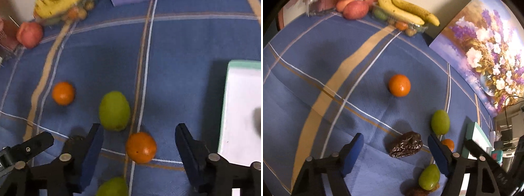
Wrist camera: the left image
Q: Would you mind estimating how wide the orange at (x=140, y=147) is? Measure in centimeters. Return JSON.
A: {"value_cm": 3.5}
